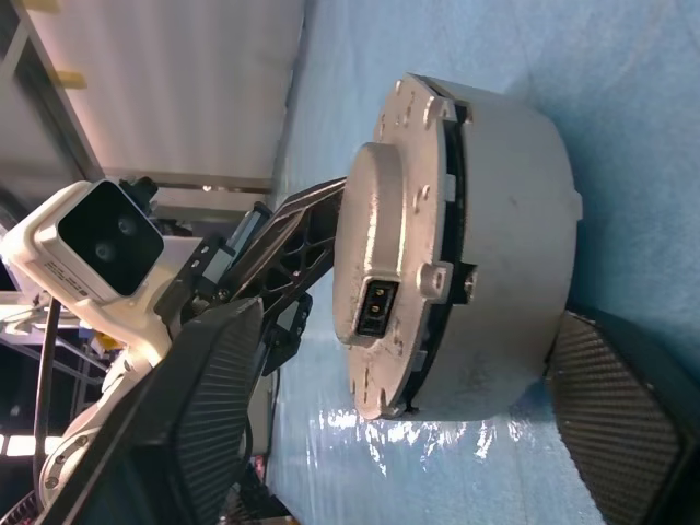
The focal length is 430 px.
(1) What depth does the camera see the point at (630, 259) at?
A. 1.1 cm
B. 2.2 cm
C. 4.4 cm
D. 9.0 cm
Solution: D
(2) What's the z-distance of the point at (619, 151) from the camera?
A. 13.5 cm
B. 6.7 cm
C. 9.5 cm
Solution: C
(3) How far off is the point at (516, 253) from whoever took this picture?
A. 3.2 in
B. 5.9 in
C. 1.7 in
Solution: A
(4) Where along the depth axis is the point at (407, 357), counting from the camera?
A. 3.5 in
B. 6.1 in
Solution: A
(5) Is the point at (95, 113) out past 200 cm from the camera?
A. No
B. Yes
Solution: A
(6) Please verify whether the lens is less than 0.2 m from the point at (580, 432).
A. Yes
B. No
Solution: A
